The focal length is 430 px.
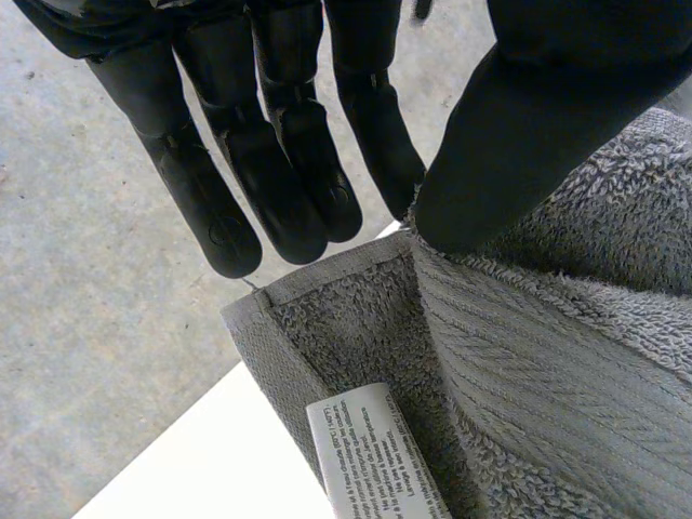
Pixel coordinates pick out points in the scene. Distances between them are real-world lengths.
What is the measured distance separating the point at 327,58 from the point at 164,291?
46.5 centimetres

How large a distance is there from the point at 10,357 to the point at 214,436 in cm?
30.2

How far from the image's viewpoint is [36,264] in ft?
1.86

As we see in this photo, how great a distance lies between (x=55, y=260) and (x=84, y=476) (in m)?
0.31

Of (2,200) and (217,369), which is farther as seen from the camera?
(217,369)

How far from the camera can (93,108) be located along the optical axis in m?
0.59

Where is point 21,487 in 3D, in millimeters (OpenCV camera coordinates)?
(-443, 305, 574)

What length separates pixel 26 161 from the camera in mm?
557

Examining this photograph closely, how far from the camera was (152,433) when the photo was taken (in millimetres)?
638

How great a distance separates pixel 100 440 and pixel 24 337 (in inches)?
7.07

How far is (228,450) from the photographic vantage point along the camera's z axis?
469 millimetres

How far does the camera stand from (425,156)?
811 millimetres

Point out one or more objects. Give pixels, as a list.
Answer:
- white printed label [373,455]

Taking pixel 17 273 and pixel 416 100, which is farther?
pixel 416 100

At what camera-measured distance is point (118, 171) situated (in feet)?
1.98

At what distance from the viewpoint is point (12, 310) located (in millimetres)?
559

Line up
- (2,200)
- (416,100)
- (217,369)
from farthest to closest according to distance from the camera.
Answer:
(416,100)
(217,369)
(2,200)

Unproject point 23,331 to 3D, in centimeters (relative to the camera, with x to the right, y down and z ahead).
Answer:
(-43.5, 9.2, 56.5)
